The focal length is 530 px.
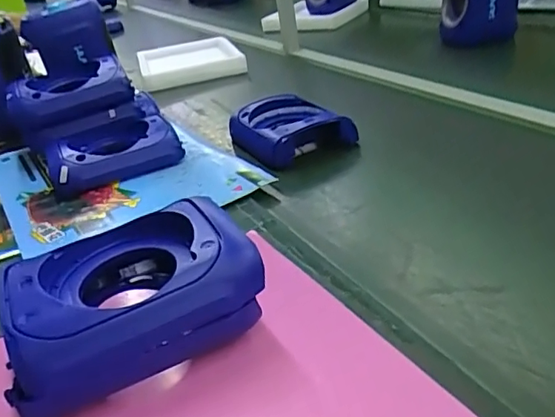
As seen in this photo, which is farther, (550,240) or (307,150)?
(550,240)

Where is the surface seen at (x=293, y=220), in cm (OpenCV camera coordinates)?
(2.2, 1.6, 76.9)

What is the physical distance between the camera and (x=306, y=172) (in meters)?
0.91

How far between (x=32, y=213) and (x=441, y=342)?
68.9 centimetres

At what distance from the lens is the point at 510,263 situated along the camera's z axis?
1104mm

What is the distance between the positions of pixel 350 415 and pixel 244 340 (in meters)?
0.12

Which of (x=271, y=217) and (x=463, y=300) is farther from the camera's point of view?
(x=271, y=217)

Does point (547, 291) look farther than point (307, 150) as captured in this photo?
Yes

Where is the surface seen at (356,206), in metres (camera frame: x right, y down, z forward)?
(0.117, -0.003, 0.786)

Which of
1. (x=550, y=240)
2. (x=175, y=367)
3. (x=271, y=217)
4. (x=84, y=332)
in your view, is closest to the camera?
(x=84, y=332)

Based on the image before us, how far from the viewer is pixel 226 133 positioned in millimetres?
1171

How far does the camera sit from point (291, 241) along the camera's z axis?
2.277 feet

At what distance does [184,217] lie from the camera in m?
0.55

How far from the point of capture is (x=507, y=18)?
5.139ft

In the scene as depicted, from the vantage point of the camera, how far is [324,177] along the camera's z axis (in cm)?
90.6

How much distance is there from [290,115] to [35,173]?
51.6cm

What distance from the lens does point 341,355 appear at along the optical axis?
52.8cm

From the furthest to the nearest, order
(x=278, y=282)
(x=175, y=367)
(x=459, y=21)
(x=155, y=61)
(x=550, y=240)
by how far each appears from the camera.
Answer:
(x=155, y=61) → (x=459, y=21) → (x=550, y=240) → (x=278, y=282) → (x=175, y=367)

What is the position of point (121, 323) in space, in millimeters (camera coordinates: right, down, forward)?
(-129, 95, 443)

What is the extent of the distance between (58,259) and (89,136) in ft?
1.78

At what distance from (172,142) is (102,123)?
0.612 feet

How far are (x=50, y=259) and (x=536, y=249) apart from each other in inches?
36.97

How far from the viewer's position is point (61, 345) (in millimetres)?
431
